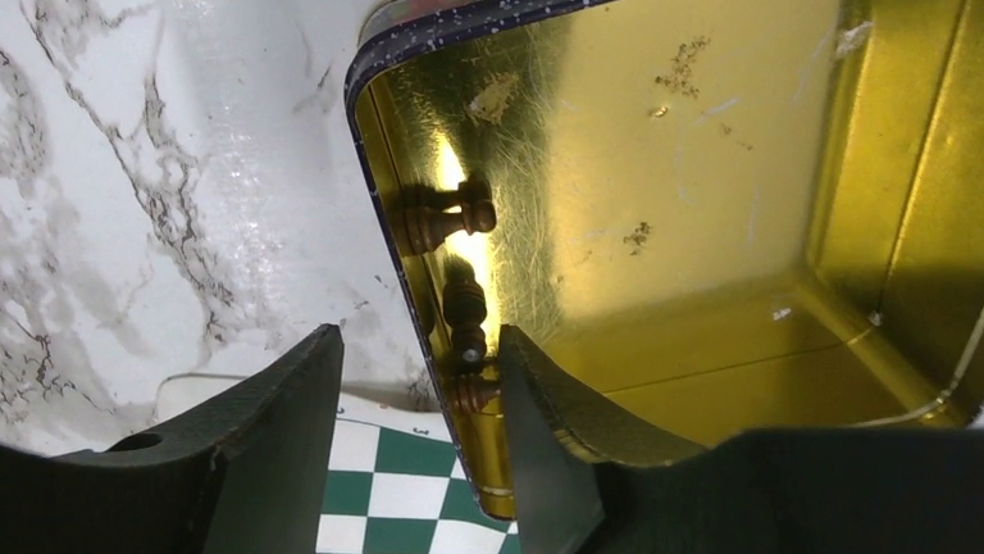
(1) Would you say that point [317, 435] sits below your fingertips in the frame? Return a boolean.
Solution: true
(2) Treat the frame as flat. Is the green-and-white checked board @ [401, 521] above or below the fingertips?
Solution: below
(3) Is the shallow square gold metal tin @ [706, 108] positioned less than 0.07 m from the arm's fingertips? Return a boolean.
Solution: false
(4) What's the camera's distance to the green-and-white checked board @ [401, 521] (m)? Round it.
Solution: 0.29 m
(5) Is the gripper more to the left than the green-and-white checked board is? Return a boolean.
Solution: false
